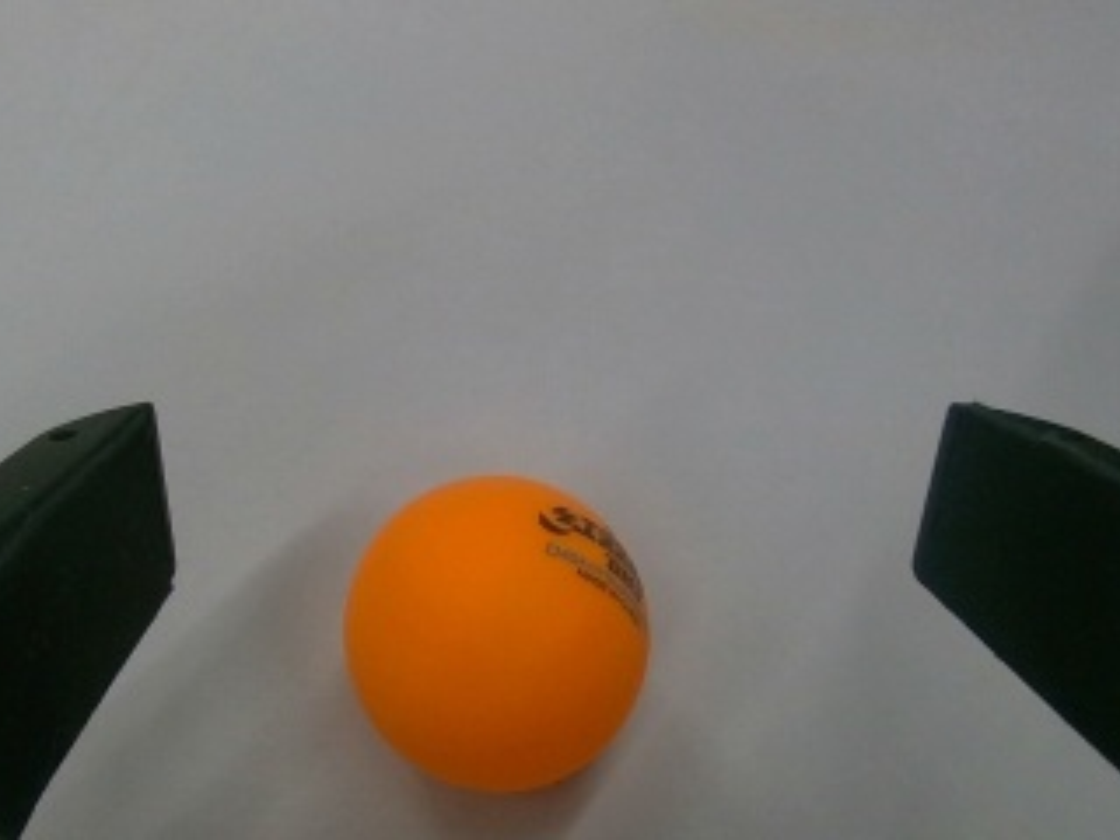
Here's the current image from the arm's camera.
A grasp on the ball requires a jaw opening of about 3.8cm.
